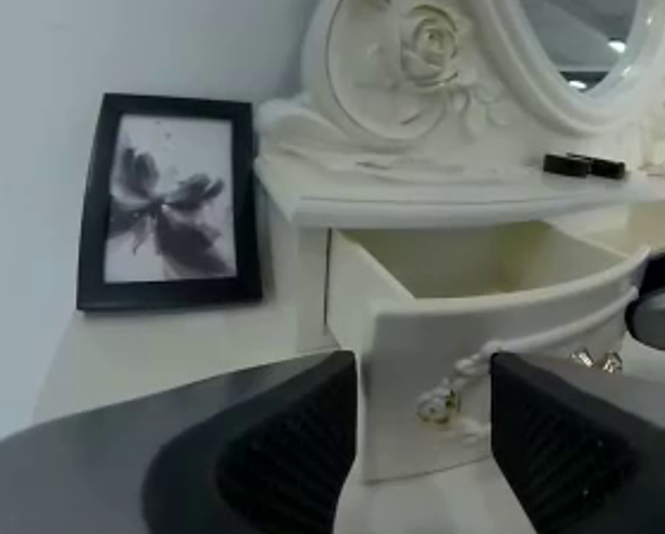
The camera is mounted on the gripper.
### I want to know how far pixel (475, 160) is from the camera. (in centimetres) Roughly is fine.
Approximately 31 centimetres.

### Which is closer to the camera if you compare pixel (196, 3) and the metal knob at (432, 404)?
The metal knob at (432, 404).

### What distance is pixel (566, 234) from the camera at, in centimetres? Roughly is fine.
Approximately 16 centimetres.

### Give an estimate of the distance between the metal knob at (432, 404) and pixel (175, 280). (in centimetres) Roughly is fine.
Approximately 18 centimetres.

